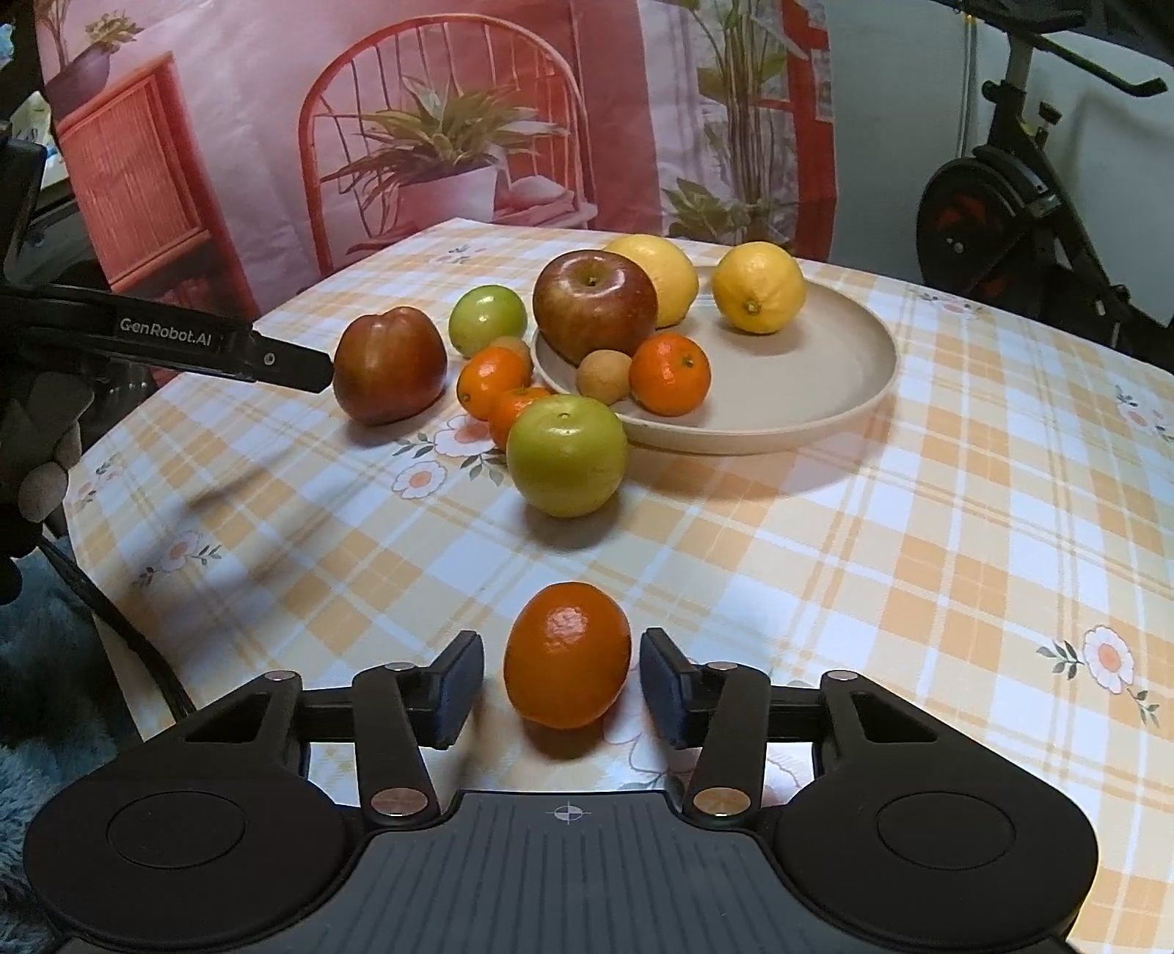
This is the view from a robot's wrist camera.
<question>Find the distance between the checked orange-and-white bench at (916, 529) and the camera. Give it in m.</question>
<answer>0.184m.</answer>
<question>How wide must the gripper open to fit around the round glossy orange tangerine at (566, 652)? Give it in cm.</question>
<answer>3.1cm.</answer>
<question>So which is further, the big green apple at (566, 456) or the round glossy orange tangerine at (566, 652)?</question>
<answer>The big green apple.</answer>
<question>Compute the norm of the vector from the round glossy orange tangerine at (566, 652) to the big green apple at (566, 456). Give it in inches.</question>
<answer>3.3in.</answer>
